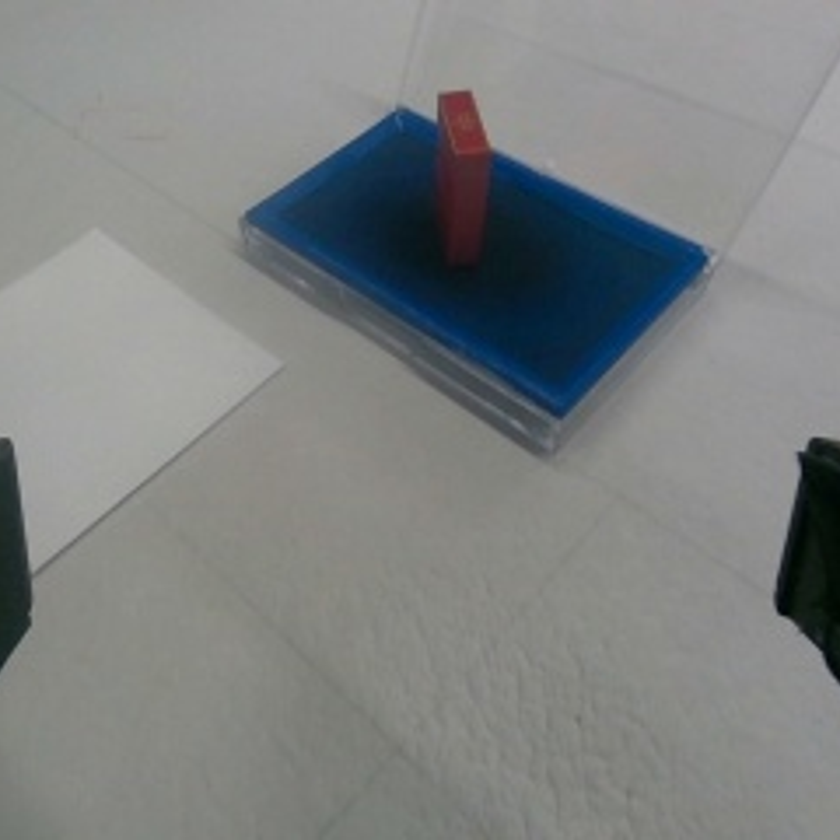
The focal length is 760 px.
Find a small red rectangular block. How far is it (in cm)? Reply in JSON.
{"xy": [460, 155], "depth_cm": 21.5}
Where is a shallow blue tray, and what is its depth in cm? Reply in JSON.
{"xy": [481, 274], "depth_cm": 24.5}
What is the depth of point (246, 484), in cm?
22.3
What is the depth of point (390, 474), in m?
0.22
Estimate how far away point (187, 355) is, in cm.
25.3
